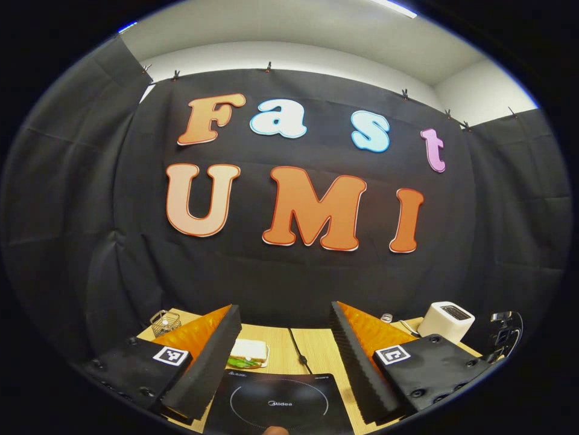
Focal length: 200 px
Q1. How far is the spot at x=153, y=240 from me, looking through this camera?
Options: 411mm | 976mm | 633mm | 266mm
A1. 633mm

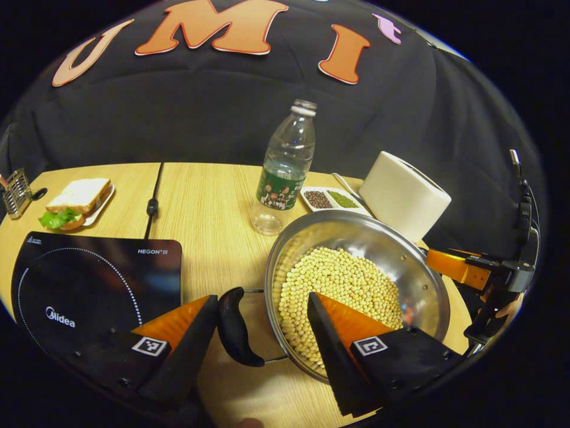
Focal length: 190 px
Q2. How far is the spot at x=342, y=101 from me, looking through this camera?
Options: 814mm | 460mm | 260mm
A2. 460mm

